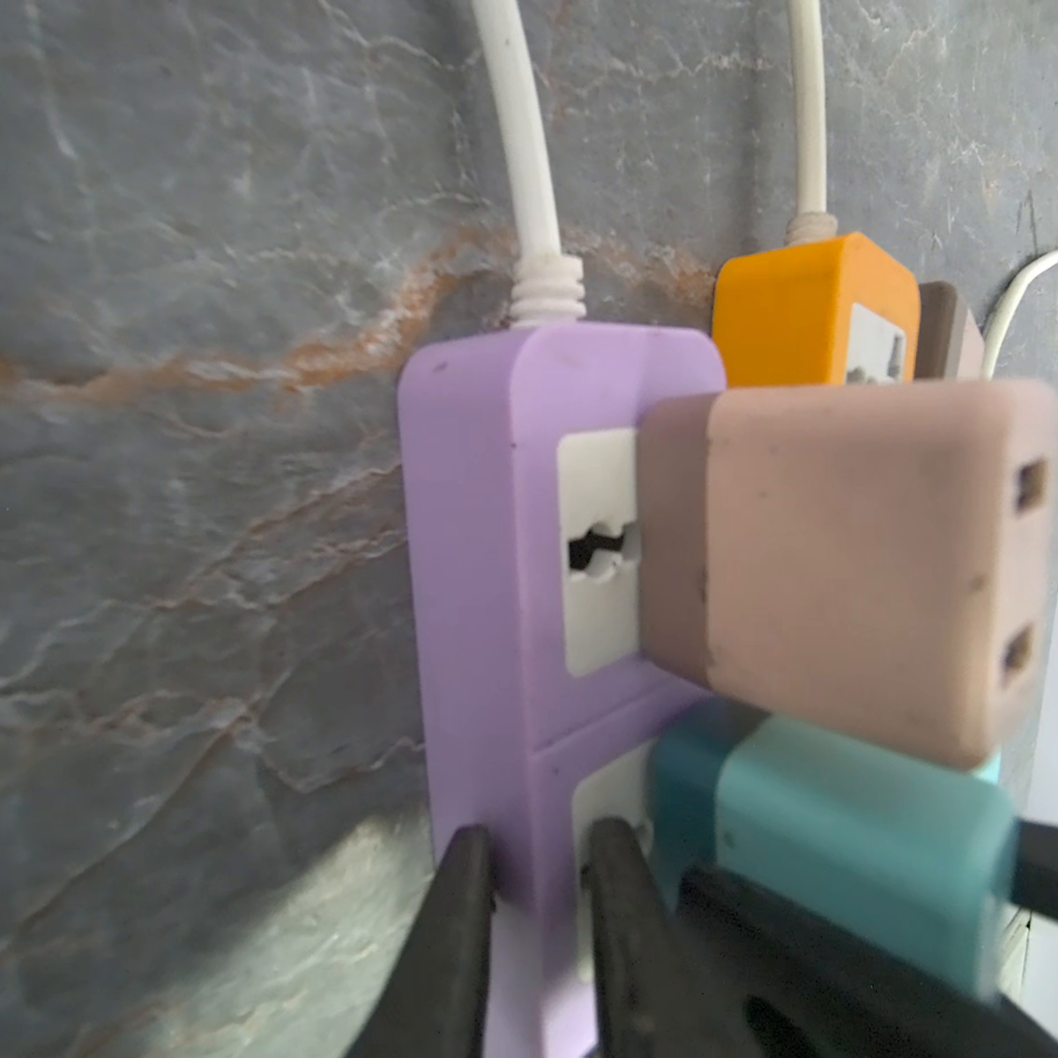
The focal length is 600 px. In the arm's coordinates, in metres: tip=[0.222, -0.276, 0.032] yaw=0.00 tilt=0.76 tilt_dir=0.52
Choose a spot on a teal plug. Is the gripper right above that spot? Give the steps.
Teal plug: at (875, 835)
Where the gripper would land: (519, 864)
Gap right in the image: about 0.024 m
Gap up in the image: about 0.015 m
Image right, in the arm's axes = (cos(yaw), sin(yaw)) = (cos(0.00), sin(0.00)) = (1.000, 0.000)
Image up, in the arm's axes = (-sin(yaw), cos(yaw)) = (0.000, 1.000)
Move = gap right * image right + gap up * image up = 0.024 * (1.000, 0.000) + 0.015 * (0.000, 1.000) = (0.024, 0.015) m
Goal = tip + move = (0.222, -0.276) + (0.024, 0.015) = (0.246, -0.261) m
Distance to move = sqrt(0.024^2 + 0.015^2) = 0.028 m
Lined up (within 0.02 m)? 0.028 >= 0.02, so no
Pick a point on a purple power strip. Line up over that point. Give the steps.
Purple power strip: at (493, 394)
Where the gripper would land: (519, 864)
Gap right in the image: about -0.007 m
Gap up in the image: about 0.068 m
Image right, in the arm's axes = (cos(yaw), sin(yaw)) = (cos(0.00), sin(0.00)) = (1.000, 0.000)
Image up, in the arm's axes = (-sin(yaw), cos(yaw)) = (0.000, 1.000)
Move = gap right * image right + gap up * image up = -0.007 * (1.000, 0.000) + 0.068 * (0.000, 1.000) = (-0.007, 0.068) m
Goal = tip + move = (0.222, -0.276) + (-0.007, 0.068) = (0.215, -0.208) m
Distance to move = sqrt((-0.007)^2 + 0.068^2) = 0.068 m
Already lined up (within 0.02 m)? 0.068 >= 0.02, so no
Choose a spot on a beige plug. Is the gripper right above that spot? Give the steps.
Beige plug: at (845, 516)
Where the gripper would land: (519, 864)
Gap right in the image: about 0.016 m
Gap up in the image: about 0.054 m
Image right, in the arm's axes = (cos(yaw), sin(yaw)) = (cos(0.00), sin(0.00)) = (1.000, 0.000)
Image up, in the arm's axes = (-sin(yaw), cos(yaw)) = (0.000, 1.000)
Move = gap right * image right + gap up * image up = 0.016 * (1.000, 0.000) + 0.054 * (0.000, 1.000) = (0.016, 0.054) m
Goal = tip + move = (0.222, -0.276) + (0.016, 0.054) = (0.238, -0.222) m
Distance to move = sqrt(0.016^2 + 0.054^2) = 0.056 m
Lined up (within 0.02 m)? 0.056 >= 0.02, so no
